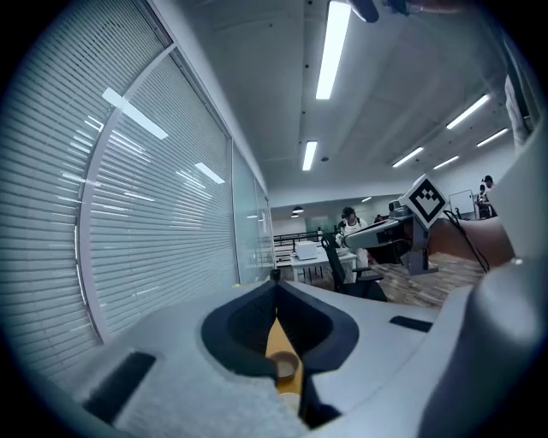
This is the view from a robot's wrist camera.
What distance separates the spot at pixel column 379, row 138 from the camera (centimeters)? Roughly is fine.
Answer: 287 cm
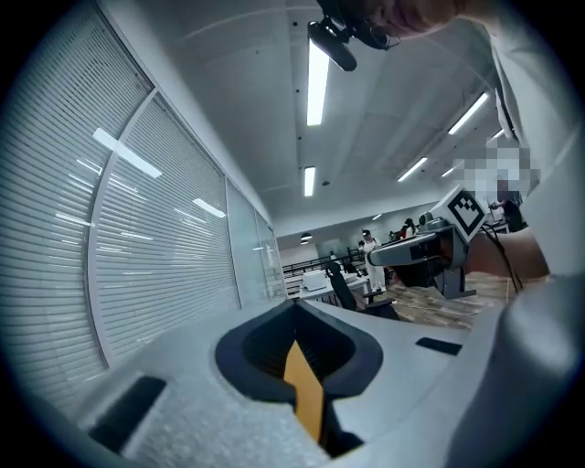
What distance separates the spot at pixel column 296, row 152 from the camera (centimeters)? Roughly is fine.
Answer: 284 cm
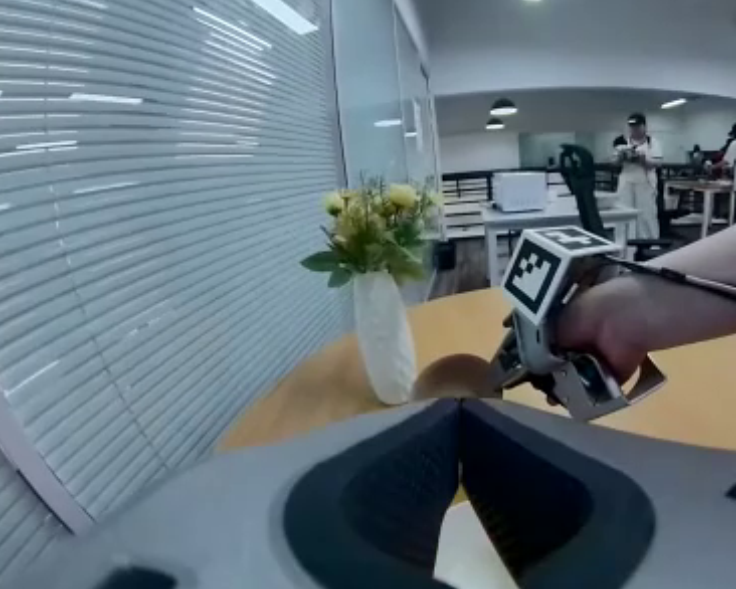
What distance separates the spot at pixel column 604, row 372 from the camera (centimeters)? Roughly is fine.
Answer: 19 cm
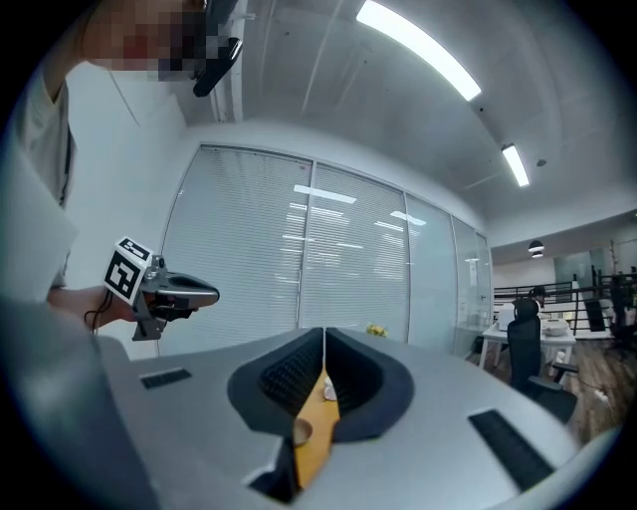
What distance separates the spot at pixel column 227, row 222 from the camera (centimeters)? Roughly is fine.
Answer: 99 cm
